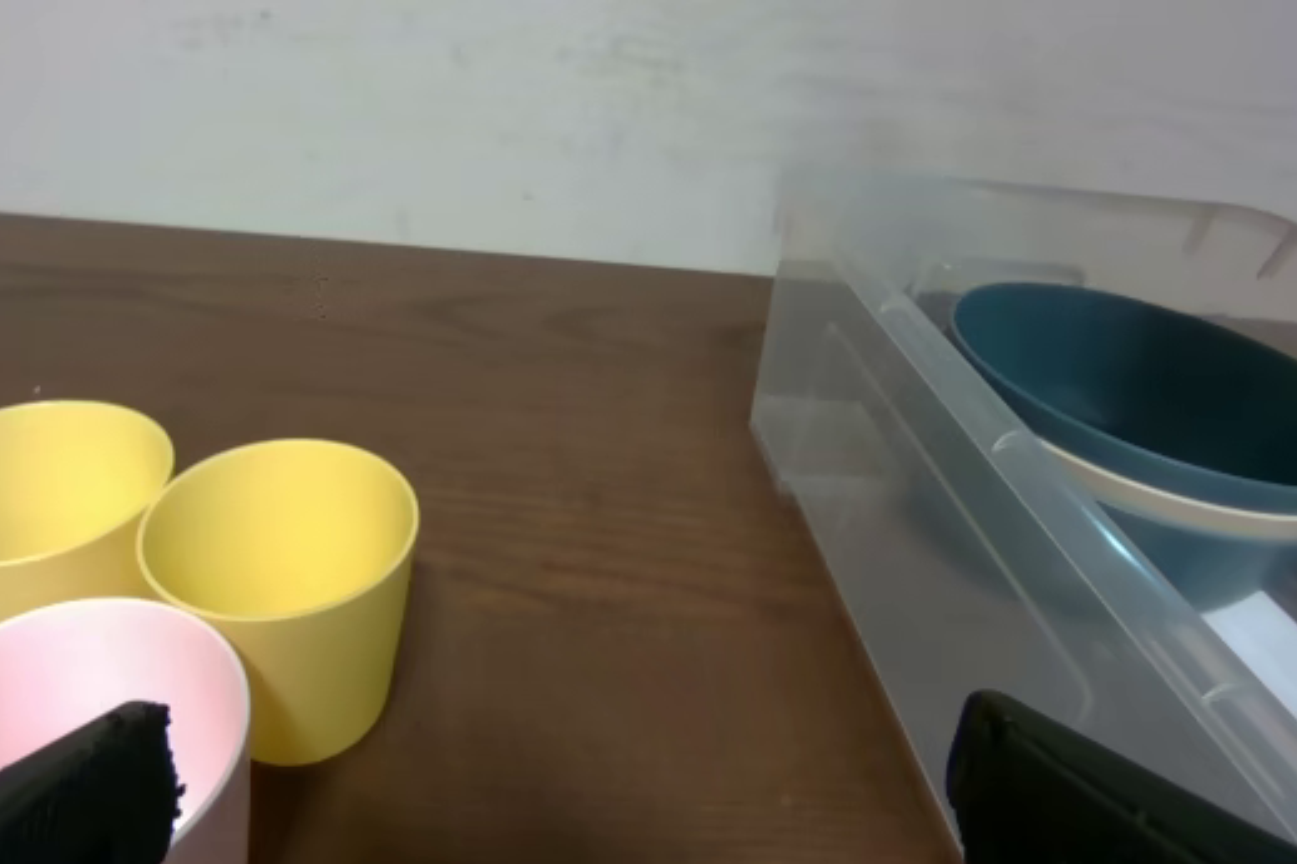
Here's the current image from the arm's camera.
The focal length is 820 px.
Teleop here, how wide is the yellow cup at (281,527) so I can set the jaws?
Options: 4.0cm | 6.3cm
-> 6.3cm
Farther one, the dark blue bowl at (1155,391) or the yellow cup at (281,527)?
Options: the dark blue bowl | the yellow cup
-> the dark blue bowl
